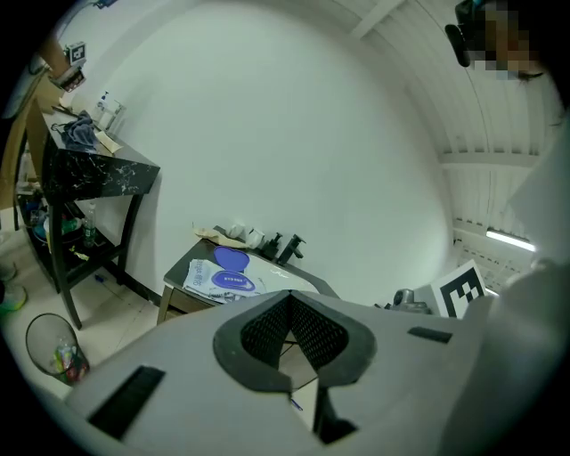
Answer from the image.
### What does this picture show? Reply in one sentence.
A fisheye view over a gripper shows a room with pale walls, a small table holding a blue-and-white pack and dark bottles, a taller dark table on the left, and a mesh bin on the floor.

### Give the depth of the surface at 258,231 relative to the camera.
About 26.0 inches from the camera.

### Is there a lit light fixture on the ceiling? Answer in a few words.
Yes, on the right.

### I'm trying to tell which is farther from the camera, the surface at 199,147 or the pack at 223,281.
That's the surface at 199,147.

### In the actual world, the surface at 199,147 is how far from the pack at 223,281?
24.8 inches

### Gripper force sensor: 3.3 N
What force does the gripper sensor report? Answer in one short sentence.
The gripper force sensor reads 3.3 N.

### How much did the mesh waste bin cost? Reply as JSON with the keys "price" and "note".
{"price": null, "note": "The photo can't show what the bin cost."}

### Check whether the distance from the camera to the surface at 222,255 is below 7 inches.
No.

